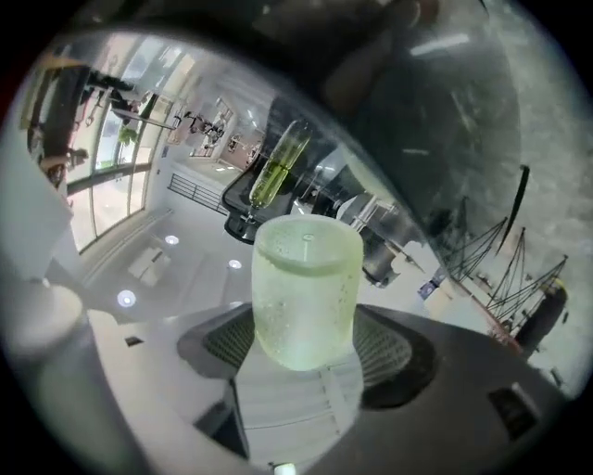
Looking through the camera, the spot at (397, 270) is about 21.9 in away.
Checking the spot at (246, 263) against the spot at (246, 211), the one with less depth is the spot at (246, 211).
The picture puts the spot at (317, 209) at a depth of 57.0 in.
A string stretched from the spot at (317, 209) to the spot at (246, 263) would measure 214.7 in.
